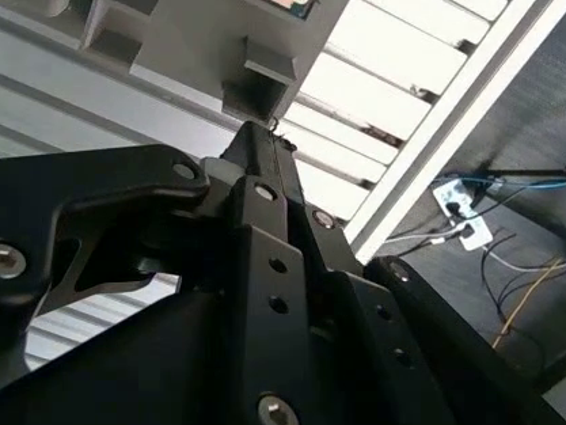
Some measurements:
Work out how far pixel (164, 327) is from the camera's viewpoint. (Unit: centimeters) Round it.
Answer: 8 centimeters
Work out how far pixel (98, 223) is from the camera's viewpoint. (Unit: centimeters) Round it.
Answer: 9 centimeters
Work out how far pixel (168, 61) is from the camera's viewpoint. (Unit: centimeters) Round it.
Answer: 35 centimeters
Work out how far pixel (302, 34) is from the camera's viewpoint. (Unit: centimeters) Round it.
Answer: 34 centimeters
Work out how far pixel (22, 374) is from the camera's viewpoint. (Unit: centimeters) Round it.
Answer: 7 centimeters
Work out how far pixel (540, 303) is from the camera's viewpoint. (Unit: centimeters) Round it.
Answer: 169 centimeters
